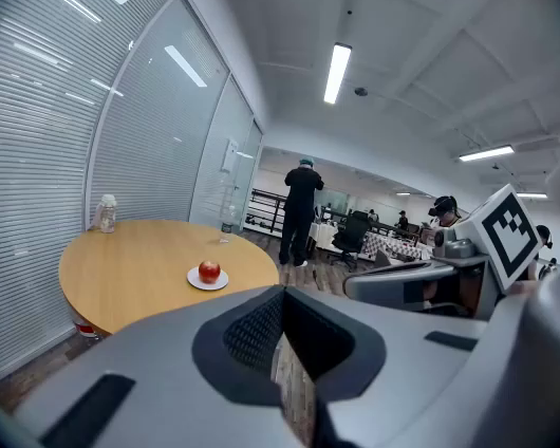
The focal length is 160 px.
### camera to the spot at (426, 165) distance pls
311.8 centimetres

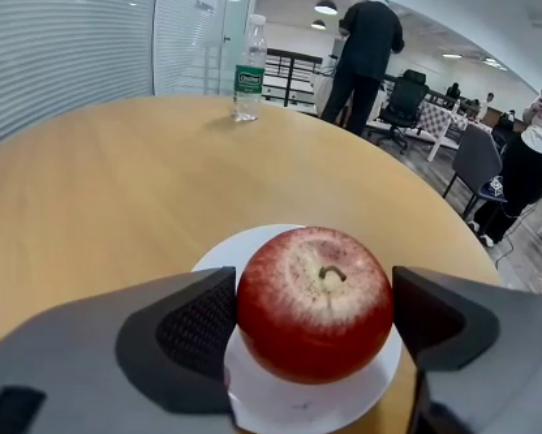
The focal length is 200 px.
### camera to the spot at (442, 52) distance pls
238.6 centimetres

